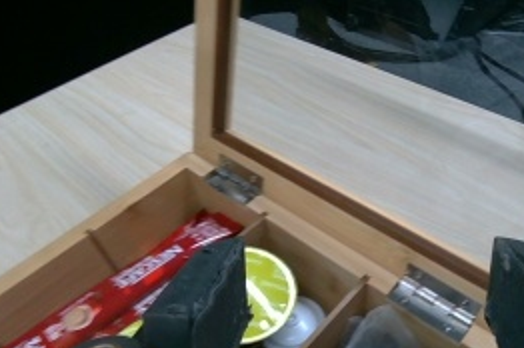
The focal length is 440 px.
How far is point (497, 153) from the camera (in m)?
0.180
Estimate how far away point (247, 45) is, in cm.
23.8
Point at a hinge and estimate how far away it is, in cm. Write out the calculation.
Position in the image: (429, 299)
Endpoints: (399, 282), (470, 323)
Span in pixels = √((470 - 399)² + (323 - 282)²) = 82 px
True span ≈ 3.7 cm
Distance = focal length · true span / span in pixels = 440 · 3.7 / 82 = 19.9 cm
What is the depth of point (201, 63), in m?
0.249
